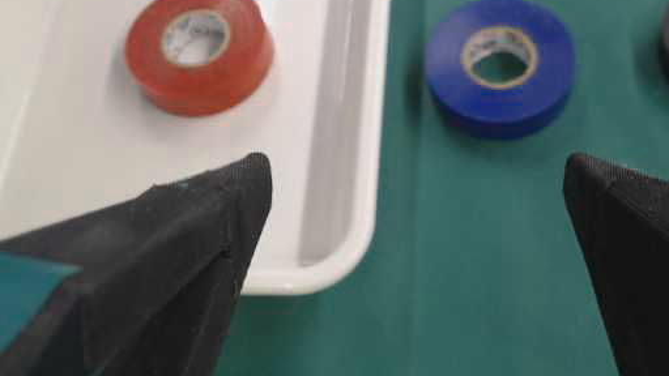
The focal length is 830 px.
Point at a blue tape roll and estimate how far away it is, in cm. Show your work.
Pixel: (512, 109)
Opposite edges: (425, 68), (574, 68)
Span in pixels = 574 - 425 = 149 px
Real span ≈ 7.3 cm
Distance = focal length * real span / span in pixels = 830 * 7.3 / 149 = 40.7 cm
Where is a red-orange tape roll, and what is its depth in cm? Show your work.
Pixel: (199, 50)
Opposite edges: (137, 81), (262, 19)
Span in pixels = sqrt((262 - 137)^2 + (81 - 19)^2) = 140 px
Real span ≈ 7.0 cm
Distance = focal length * real span / span in pixels = 830 * 7.0 / 140 = 41.5 cm
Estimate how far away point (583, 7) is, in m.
0.445
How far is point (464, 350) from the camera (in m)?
0.362
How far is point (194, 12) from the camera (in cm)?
43.9
